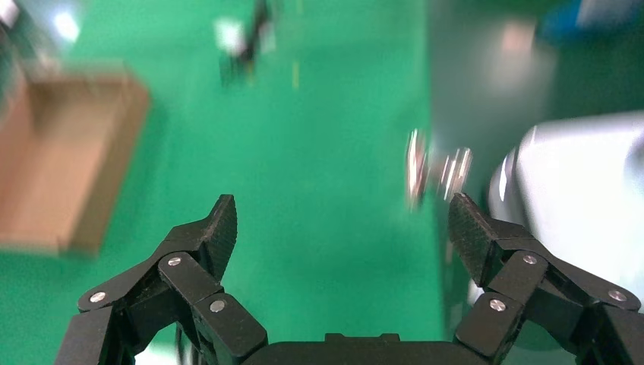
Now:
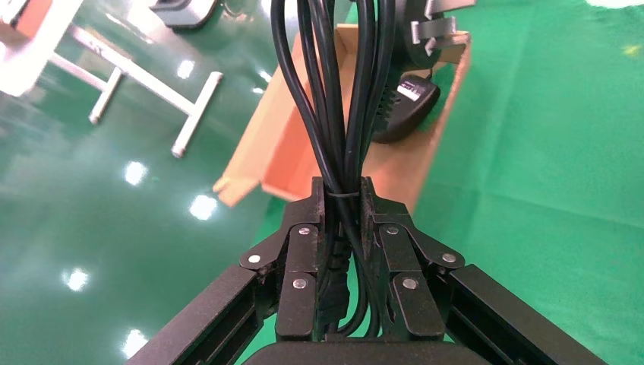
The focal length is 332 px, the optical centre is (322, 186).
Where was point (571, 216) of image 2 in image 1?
[213, 191]
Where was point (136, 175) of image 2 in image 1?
out of view
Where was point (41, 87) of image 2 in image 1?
out of view
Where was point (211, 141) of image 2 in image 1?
out of view
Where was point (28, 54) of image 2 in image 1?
out of view
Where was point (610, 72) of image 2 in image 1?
[235, 83]
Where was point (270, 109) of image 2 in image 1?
out of view
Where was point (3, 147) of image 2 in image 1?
out of view
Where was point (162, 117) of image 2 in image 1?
out of view
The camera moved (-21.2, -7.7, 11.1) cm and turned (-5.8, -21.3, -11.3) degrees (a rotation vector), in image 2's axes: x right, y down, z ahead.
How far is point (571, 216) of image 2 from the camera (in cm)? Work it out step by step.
Same point in image 1: (213, 191)
Lens distortion: small
Without the rotation = (213, 191) rotated by (5.8, 21.3, 11.3) degrees = (344, 149)
Parallax in x = 344 - 571 = -227 px
Pixels from centre = 344 - 322 = 22 px
Depth = (focal length * move right - pixels from centre * move ahead) / parallax = (332 * (-21.2) - 22 * 11.1) / (-227) = (-7038.4 - 244.2) / (-227) = -7282.6 / (-227) = 32.1 cm
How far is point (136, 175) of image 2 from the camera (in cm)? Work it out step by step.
Same point in image 1: out of view, so can't triangulate
Depth ~ 179.7 cm
